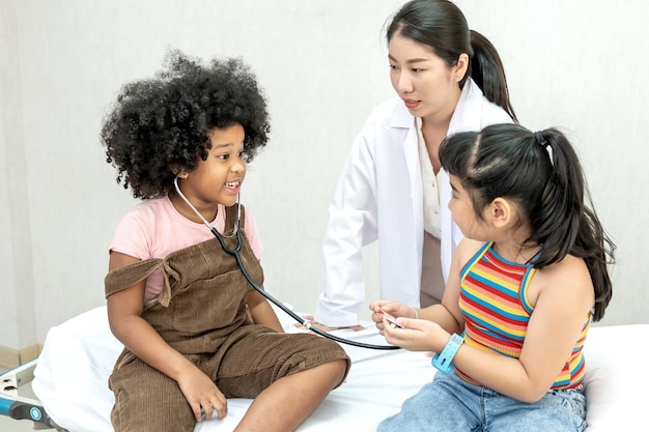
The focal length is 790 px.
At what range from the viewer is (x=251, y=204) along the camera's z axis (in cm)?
308

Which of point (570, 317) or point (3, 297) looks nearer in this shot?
point (570, 317)

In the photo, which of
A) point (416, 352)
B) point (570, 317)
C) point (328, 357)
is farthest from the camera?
point (416, 352)

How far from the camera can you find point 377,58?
2.77 m

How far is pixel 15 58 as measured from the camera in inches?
131

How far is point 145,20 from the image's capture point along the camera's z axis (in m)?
3.08

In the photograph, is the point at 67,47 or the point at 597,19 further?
the point at 67,47

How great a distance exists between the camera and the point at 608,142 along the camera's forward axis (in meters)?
2.52

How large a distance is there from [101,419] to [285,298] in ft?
4.65

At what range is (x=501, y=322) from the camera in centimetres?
146

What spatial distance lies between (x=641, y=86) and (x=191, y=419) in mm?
1716

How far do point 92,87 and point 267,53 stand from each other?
81cm

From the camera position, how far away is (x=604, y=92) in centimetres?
249

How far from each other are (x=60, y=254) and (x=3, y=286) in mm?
271

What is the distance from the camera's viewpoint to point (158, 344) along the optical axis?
5.49 feet

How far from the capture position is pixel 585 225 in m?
1.44

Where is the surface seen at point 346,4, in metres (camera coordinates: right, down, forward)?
(0.08, -0.74, 2.76)

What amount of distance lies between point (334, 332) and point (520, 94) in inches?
41.2

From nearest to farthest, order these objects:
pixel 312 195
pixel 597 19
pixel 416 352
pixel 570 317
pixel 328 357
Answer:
pixel 570 317 < pixel 328 357 < pixel 416 352 < pixel 597 19 < pixel 312 195

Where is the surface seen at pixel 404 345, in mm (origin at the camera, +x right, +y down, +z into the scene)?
(148, 238, 1450)

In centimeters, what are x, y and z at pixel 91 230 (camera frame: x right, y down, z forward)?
(-100, 6, 338)

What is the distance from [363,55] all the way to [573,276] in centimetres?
157

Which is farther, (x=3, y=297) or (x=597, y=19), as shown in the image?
(x=3, y=297)
